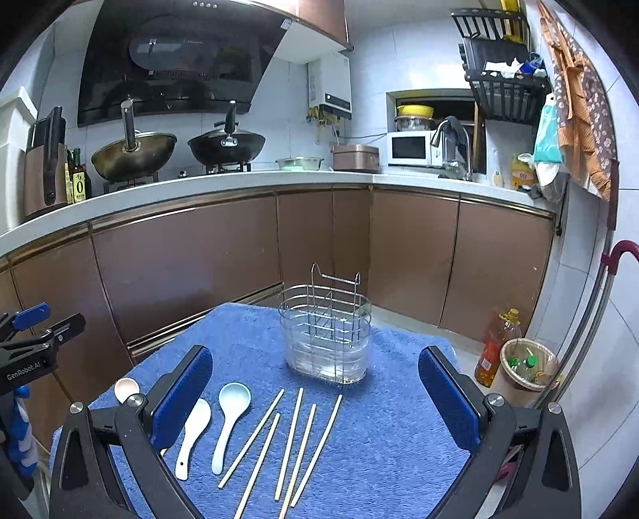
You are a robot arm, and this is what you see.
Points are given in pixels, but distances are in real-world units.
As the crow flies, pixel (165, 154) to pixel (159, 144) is 5.7 cm.
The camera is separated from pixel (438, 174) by 133.1 cm.
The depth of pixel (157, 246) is 51.3 cm.
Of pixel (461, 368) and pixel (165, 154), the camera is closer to pixel (165, 154).
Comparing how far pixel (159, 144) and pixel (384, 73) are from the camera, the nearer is pixel (159, 144).
